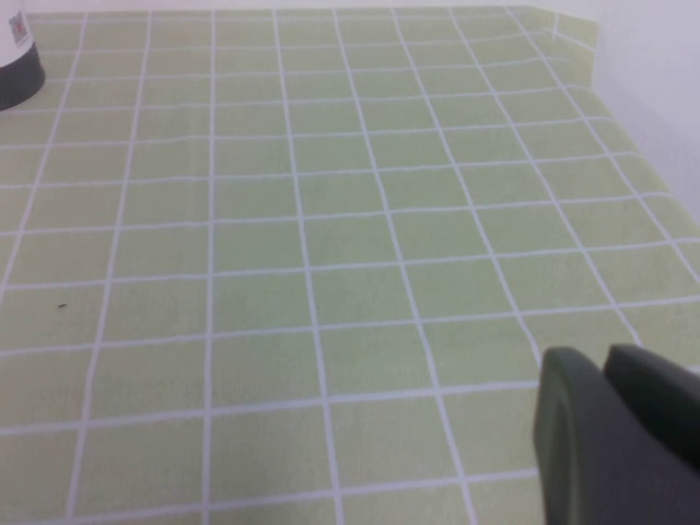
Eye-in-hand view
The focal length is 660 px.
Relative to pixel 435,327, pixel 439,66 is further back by 17.6 centimeters.
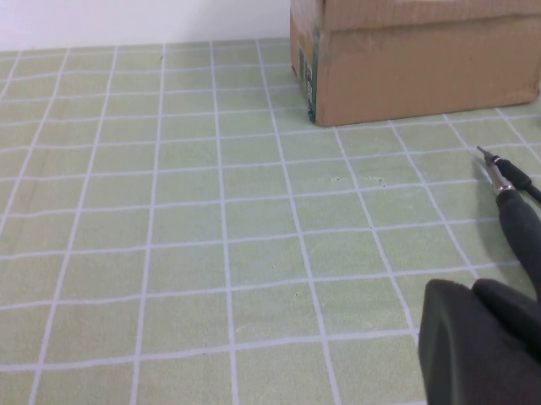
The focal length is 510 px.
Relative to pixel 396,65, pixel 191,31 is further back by 15.2 centimeters.
